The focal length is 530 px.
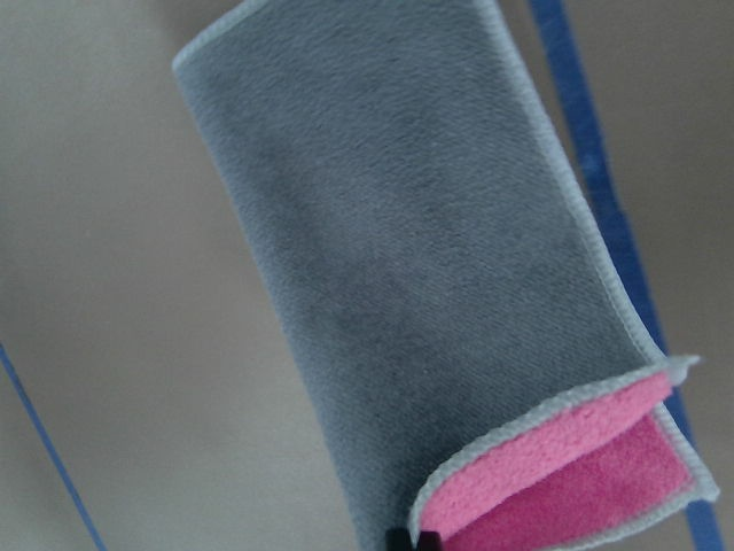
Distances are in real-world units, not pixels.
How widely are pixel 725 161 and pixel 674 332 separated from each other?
6.0cm

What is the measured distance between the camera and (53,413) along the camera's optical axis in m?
0.359

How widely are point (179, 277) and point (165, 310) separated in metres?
0.024

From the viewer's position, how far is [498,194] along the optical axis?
20.2 cm

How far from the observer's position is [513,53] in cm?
18.9

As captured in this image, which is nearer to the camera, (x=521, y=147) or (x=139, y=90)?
(x=521, y=147)

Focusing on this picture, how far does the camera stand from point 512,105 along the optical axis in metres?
0.196

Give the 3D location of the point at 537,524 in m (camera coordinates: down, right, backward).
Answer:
(0.095, 0.066, -0.203)

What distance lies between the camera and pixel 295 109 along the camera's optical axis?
22.4 cm

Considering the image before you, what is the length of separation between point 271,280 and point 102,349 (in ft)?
0.452

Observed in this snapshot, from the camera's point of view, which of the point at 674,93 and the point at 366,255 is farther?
the point at 366,255

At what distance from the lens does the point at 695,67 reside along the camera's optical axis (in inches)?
6.27

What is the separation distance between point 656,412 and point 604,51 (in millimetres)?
135

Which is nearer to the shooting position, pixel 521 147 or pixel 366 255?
pixel 521 147

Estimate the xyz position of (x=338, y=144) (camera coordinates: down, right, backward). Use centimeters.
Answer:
(-5.4, -1.1, -21.8)

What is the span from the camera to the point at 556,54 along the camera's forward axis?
0.175 m

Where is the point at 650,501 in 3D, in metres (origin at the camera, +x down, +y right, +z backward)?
(0.087, 0.110, -0.205)

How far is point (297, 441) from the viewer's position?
27.4 cm

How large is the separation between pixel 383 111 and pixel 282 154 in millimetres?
49

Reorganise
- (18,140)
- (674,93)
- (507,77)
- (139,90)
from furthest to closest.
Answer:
(18,140)
(139,90)
(507,77)
(674,93)

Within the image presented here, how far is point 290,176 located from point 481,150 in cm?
8.1

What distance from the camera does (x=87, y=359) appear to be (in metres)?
0.325

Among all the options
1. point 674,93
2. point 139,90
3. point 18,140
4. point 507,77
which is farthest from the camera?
point 18,140
